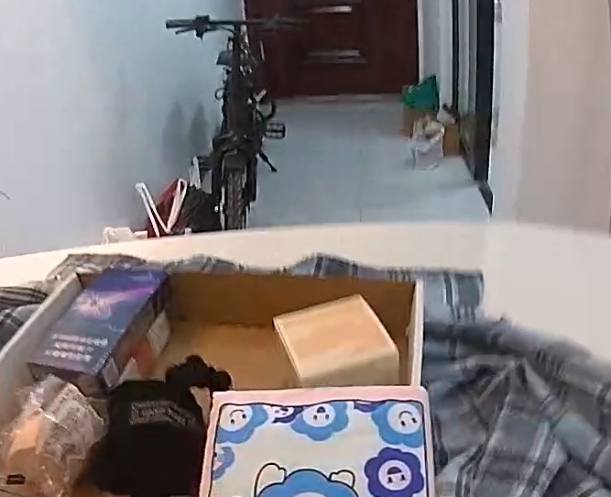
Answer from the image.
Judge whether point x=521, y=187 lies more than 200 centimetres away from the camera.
No.
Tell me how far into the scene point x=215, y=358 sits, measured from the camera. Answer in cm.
Approximately 34.1 centimetres.
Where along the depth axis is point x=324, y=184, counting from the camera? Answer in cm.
Approximately 263.4 centimetres.
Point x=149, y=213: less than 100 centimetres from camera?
No.
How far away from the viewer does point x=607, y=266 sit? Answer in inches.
Approximately 17.1 inches.
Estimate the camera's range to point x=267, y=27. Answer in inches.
Approximately 77.6 inches.
